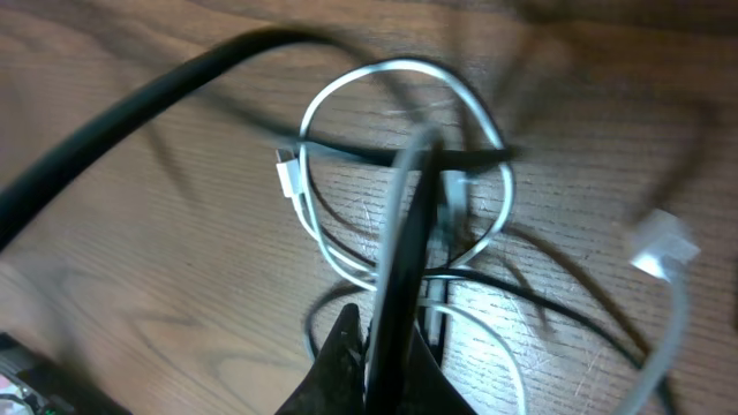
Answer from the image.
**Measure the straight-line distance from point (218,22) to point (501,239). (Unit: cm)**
around 15.6cm

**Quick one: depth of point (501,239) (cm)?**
around 14.6cm

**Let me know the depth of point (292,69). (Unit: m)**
around 0.161m

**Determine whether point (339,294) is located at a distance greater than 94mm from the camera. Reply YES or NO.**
YES

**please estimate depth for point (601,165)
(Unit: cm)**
around 12.1cm

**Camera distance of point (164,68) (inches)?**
around 7.7in

